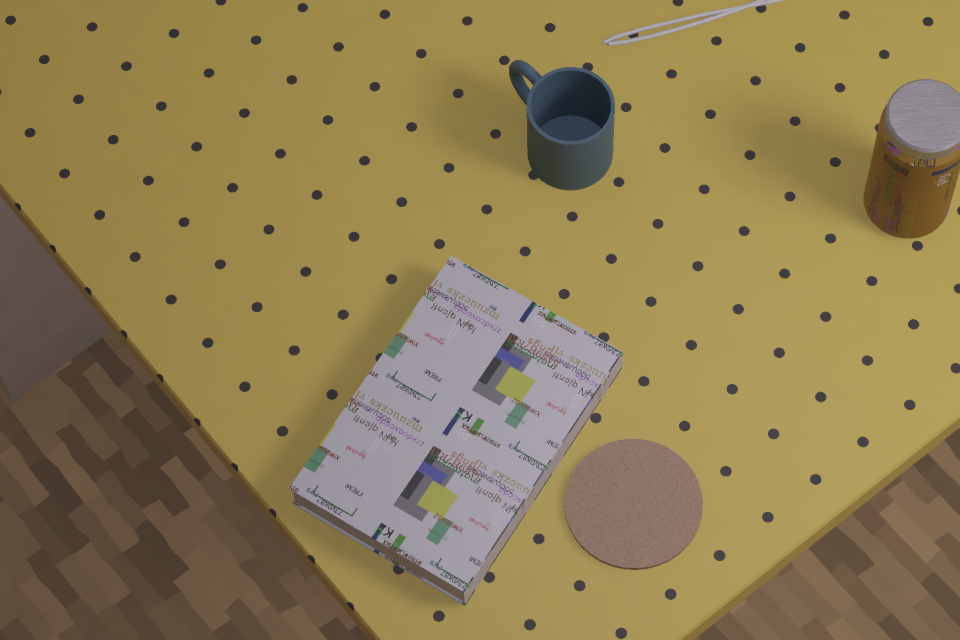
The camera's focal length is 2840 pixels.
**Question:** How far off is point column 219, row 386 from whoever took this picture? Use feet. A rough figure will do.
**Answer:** 7

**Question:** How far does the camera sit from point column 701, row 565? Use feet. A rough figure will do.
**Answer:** 7

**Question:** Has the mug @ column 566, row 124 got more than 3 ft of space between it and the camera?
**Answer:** Yes

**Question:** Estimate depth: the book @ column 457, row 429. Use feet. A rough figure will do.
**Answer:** 7

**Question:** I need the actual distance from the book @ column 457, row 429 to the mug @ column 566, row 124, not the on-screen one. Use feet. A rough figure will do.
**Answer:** 1

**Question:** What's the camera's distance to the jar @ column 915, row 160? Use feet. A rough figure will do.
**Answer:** 7

